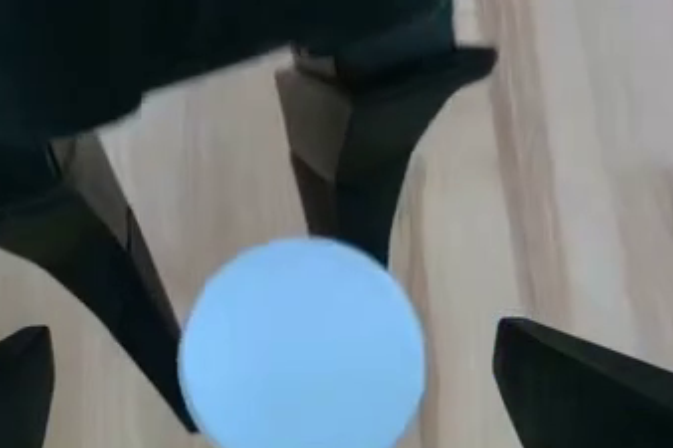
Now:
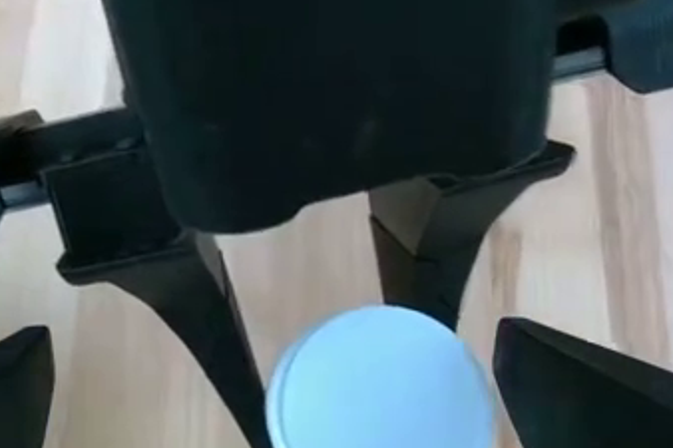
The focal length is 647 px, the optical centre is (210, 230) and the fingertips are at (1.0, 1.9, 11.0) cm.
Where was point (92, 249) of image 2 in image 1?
out of view
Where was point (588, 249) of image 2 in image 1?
[488, 178]
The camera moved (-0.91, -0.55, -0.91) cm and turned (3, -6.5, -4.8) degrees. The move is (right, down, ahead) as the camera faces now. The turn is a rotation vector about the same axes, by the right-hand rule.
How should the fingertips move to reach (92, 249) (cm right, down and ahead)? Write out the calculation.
Match in image 1: out of view, so can't triangulate
Depth ~ 13.0 cm
Right of the camera = (x - centre x) * depth / focal length = (92 - 210) * 13.0 / 647 = -2.4 cm
Down from the camera = (y - centre y) * depth / focal length = (249 - 230) * 13.0 / 647 = 0.4 cm
Offset = (right, down, depth) - fingertips = (-2.4, 0.4, 13.0) - (1.0, 1.9, 11.0) = (-3.4, -1.5, 2.0) cm
Between the fingers? no
